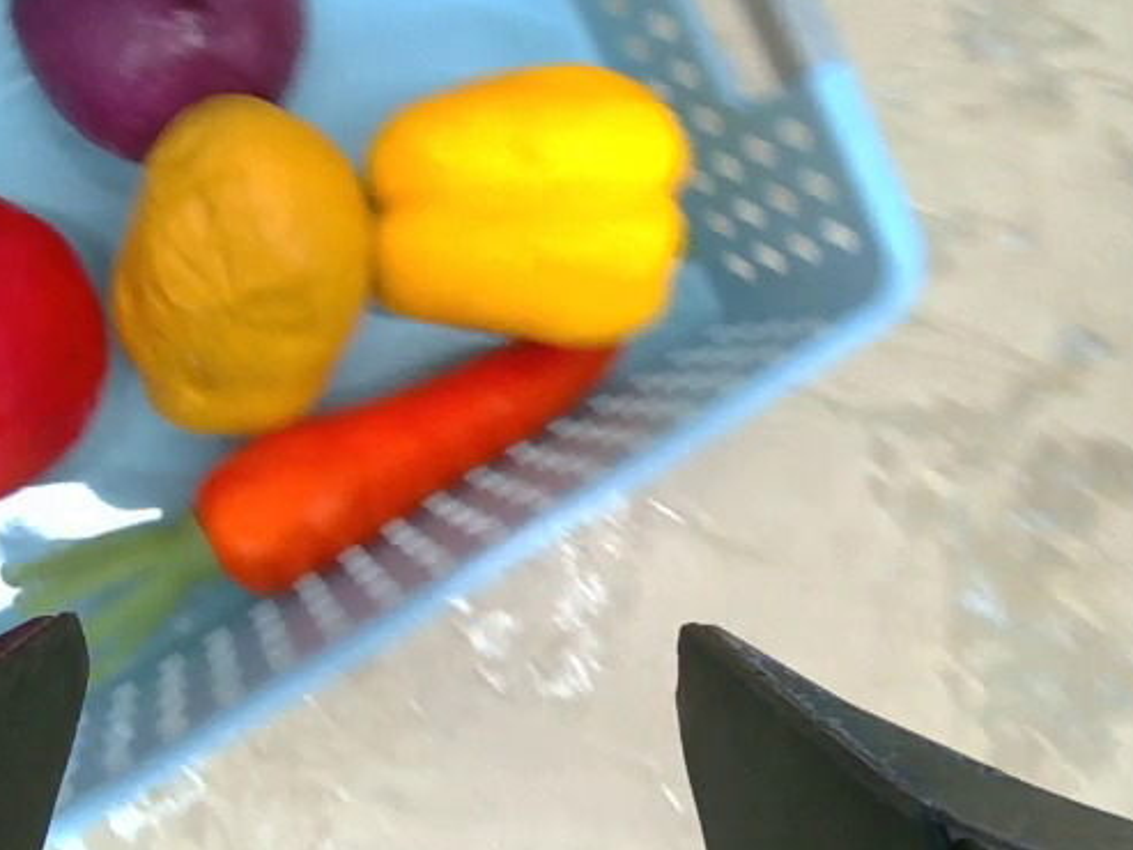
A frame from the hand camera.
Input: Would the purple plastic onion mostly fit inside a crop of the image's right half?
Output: No
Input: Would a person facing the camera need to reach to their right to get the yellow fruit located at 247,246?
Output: Yes
